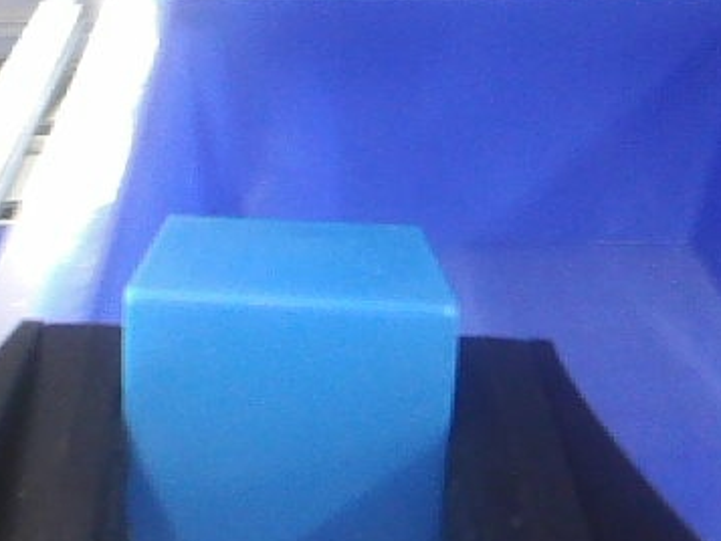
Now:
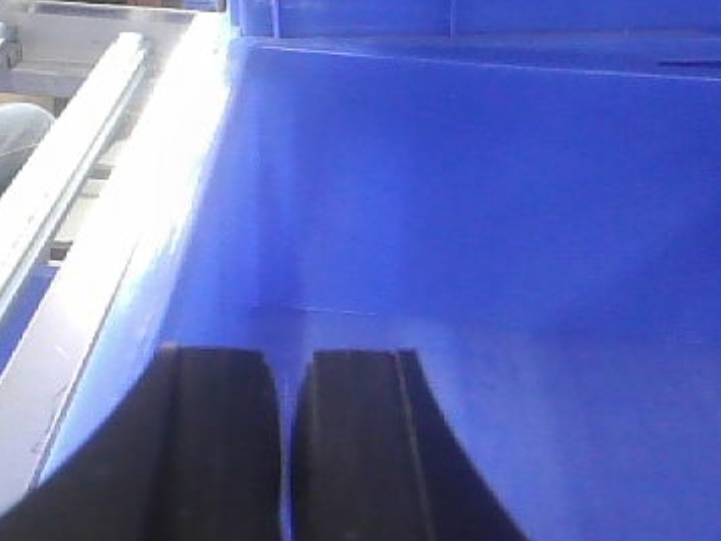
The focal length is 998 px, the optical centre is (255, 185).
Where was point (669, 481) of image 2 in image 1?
[596, 372]
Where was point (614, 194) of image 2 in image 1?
[532, 110]
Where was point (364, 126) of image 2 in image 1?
[291, 64]
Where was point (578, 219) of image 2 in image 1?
[501, 136]
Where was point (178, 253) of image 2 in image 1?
[112, 203]
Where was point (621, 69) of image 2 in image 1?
out of view
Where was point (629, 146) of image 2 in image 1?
[542, 63]
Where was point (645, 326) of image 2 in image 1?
[570, 231]
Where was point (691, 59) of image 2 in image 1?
out of view
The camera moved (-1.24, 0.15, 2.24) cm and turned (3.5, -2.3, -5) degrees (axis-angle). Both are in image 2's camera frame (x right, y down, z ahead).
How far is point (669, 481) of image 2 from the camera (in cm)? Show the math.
In image 1: (596, 372)
Lens distortion: small
Without the rotation = (596, 372) rotated by (-3.5, 2.3, 5) degrees = (626, 471)
Disparity in x = 626 - 669 = -43 px
Pixels from centre = 626 - 255 = 371 px
Depth = (focal length * move right - pixels from centre * move ahead) / disparity = (998 * (-1.24) - 371 * 2.24) / (-43) = (-1237.52 - 831.04) / (-43) = -2068.56 / (-43) = 48.1 cm
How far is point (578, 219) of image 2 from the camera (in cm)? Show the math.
In image 1: (501, 136)
Lens distortion: small
Without the rotation = (501, 136) rotated by (-3.5, 2.3, 5) degrees = (544, 220)
Disparity in x = 544 - 578 = -34 px
Pixels from centre = 544 - 255 = 289 px
Depth = (focal length * move right - pixels from centre * move ahead) / disparity = (998 * (-1.24) - 289 * 2.24) / (-34) = (-1237.52 - 647.36) / (-34) = -1884.88 / (-34) = 55.4 cm
